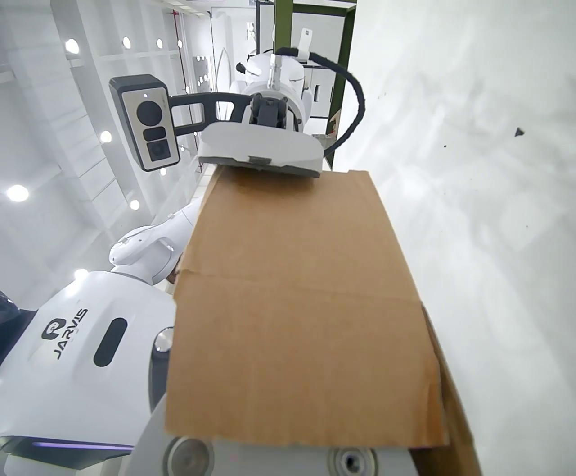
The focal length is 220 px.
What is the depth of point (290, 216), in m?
0.08
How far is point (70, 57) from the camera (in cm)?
287.9
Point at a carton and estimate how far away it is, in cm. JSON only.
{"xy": [303, 326], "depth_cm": 5.9}
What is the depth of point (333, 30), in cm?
75.1
